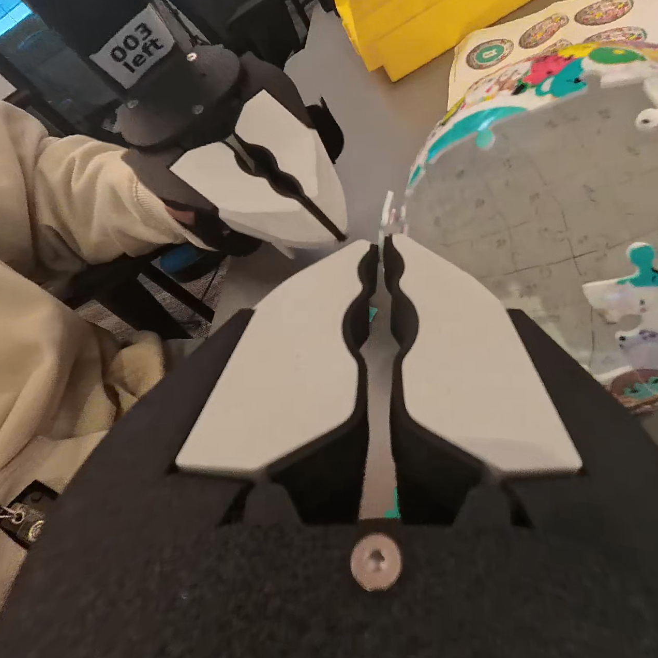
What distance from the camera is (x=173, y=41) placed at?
0.219 metres

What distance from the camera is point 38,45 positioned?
3758 mm

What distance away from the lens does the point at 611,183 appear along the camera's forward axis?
8.8 centimetres

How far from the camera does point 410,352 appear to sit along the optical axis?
0.273ft

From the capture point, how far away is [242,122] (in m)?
0.202

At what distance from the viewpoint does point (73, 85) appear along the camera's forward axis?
361.4 centimetres

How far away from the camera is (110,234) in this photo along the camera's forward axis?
0.425m

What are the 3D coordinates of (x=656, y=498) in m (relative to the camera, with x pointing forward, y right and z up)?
(0.058, 0.047, -0.024)

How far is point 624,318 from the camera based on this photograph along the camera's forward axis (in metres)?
0.093

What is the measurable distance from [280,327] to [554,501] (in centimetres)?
5.9

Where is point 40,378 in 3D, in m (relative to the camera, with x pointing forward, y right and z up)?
(0.349, -0.208, -0.030)

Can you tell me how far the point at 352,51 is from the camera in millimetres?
554

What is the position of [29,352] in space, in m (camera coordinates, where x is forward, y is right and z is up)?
(0.351, -0.218, -0.011)

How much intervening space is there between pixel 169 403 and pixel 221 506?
23 millimetres
